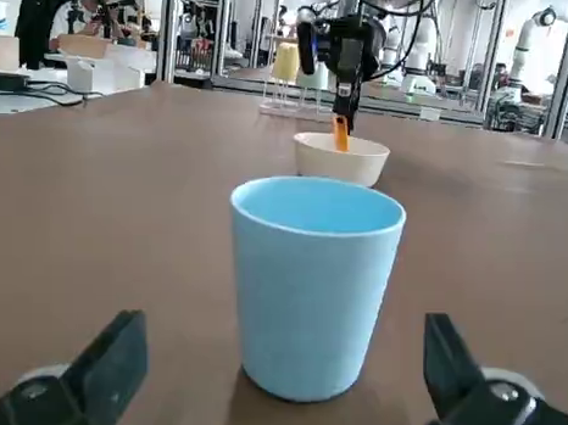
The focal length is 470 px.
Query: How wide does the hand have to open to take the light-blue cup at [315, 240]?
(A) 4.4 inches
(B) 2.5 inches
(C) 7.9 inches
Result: B
